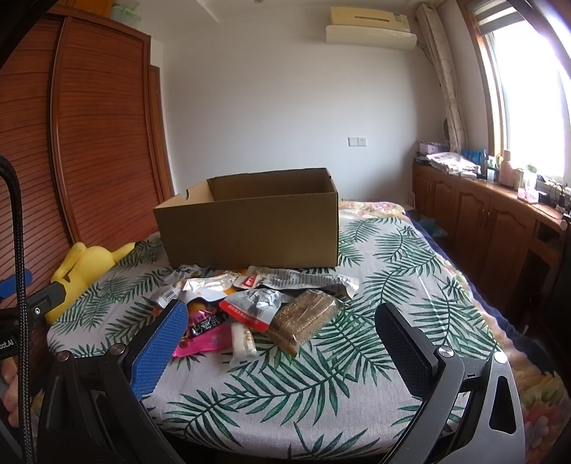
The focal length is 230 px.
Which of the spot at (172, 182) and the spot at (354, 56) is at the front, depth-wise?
The closer one is the spot at (354, 56).
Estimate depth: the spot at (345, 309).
Its depth is about 0.9 ft.
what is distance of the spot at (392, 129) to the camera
Roughly 6.0 ft from the viewpoint.
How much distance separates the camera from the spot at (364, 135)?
Depth: 6.2 ft.
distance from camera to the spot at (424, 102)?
5.4 ft from the camera.
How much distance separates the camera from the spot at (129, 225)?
Roughly 3.2 ft.
